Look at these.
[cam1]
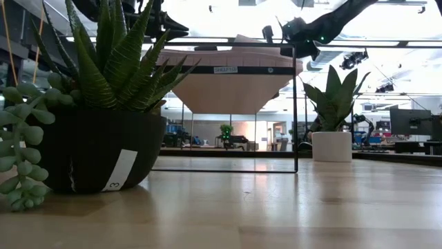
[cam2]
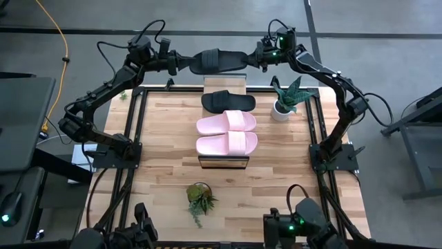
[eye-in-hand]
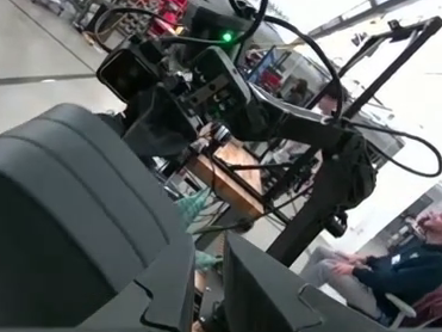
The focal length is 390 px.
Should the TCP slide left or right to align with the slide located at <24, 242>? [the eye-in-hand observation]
left
